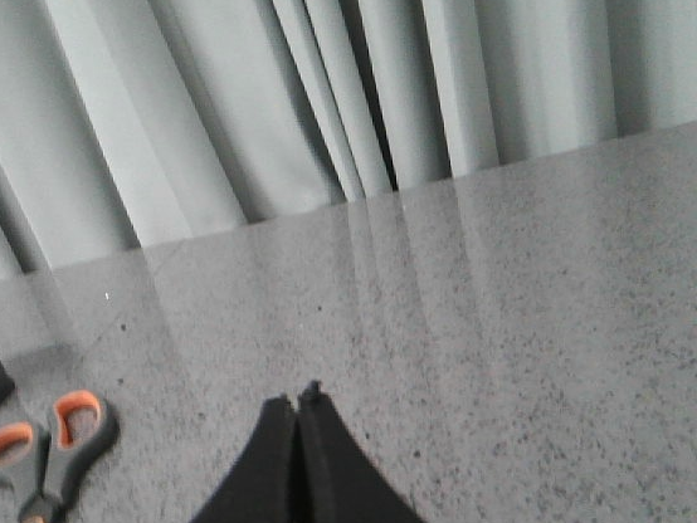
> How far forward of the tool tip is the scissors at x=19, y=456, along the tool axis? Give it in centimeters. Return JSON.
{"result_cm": 18.0}
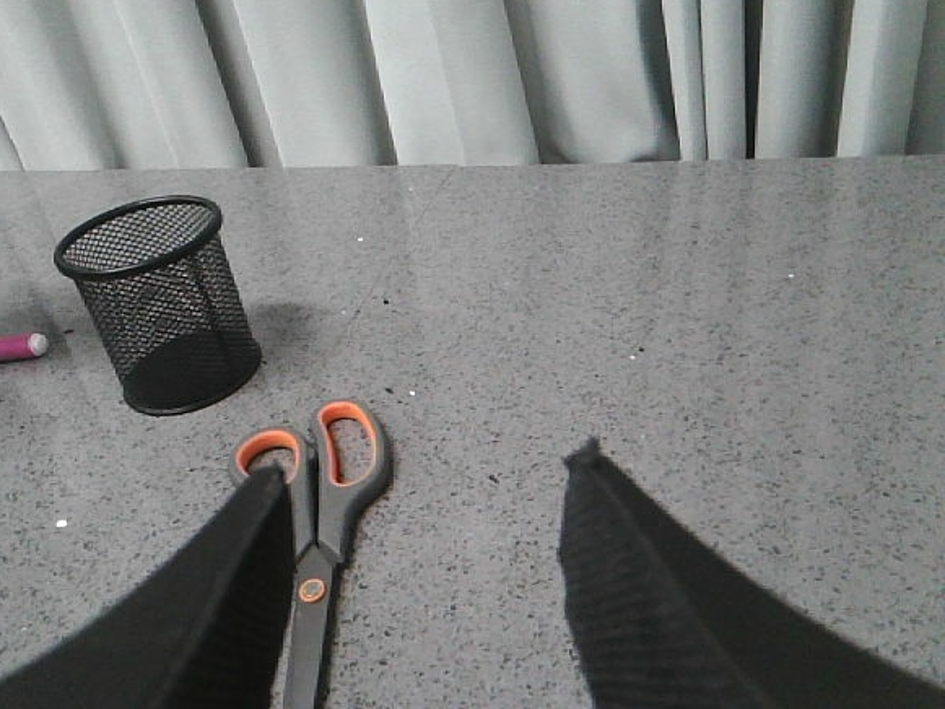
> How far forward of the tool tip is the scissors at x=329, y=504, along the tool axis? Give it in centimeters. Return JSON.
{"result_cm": 20.7}
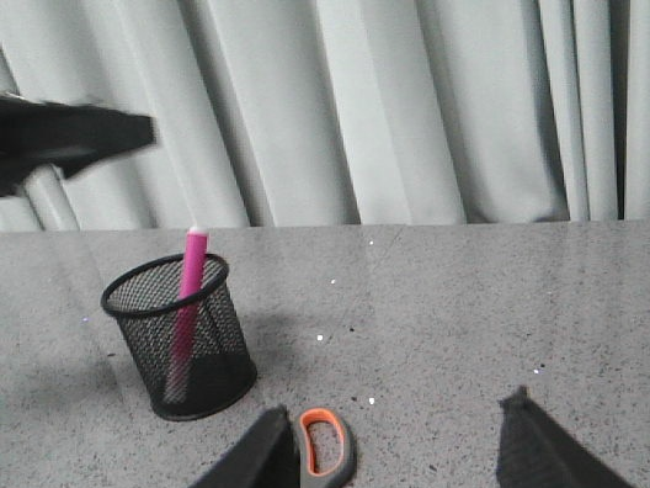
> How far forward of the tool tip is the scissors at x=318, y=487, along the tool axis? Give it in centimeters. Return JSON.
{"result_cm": 19.4}
